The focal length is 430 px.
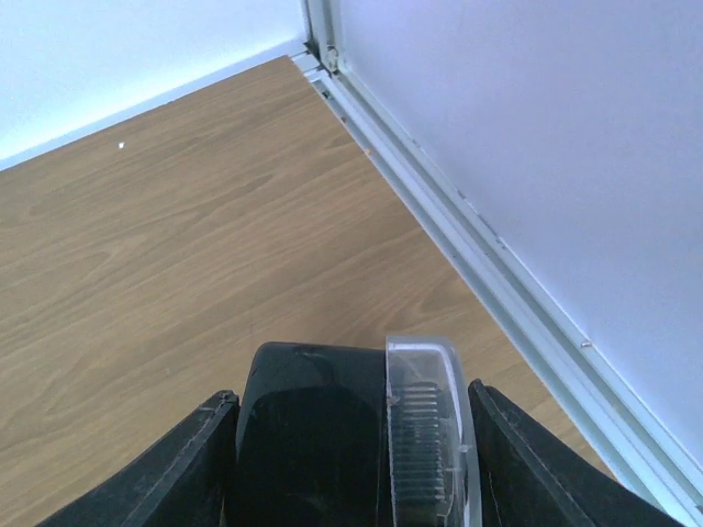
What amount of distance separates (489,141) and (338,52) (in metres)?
0.229

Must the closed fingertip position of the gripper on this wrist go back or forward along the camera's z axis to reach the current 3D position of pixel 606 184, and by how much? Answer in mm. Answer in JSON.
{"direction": "forward", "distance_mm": 113}

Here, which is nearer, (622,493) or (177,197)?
(622,493)

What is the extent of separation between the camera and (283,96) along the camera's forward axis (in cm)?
39.3

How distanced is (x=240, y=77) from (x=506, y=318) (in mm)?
326

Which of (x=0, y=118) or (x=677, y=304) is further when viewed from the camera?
(x=0, y=118)

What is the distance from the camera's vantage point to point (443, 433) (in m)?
0.075

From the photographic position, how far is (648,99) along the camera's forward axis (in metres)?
0.172

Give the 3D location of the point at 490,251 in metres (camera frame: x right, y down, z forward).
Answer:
(0.098, -0.009, 0.307)

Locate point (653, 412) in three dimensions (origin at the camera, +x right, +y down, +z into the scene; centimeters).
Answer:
(17.3, 8.5, 24.5)

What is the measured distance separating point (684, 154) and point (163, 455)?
20.4 centimetres

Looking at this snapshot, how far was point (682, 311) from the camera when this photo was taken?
0.664 ft

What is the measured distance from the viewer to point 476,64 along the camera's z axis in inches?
10.13

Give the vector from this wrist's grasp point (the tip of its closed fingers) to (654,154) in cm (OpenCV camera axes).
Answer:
(12.7, -8.0, 8.4)

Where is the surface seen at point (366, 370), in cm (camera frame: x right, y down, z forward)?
(0.2, 1.9, 7.9)

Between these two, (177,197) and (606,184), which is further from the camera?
(177,197)

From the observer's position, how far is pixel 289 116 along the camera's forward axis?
38.0cm

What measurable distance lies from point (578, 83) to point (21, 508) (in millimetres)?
374

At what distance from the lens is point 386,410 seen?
7.6 cm

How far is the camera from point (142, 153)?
0.370 meters

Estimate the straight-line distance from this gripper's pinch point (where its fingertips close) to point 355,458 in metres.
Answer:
0.019

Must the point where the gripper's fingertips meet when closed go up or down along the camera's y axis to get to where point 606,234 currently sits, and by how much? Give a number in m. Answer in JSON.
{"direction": "up", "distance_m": 0.049}

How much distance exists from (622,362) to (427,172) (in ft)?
0.628

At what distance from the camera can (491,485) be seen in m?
0.080

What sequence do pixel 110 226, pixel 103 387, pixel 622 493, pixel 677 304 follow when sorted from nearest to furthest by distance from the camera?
pixel 622 493 → pixel 677 304 → pixel 103 387 → pixel 110 226

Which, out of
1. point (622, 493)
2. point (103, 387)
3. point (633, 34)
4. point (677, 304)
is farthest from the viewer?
point (103, 387)

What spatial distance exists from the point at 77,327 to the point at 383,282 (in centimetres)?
21.6
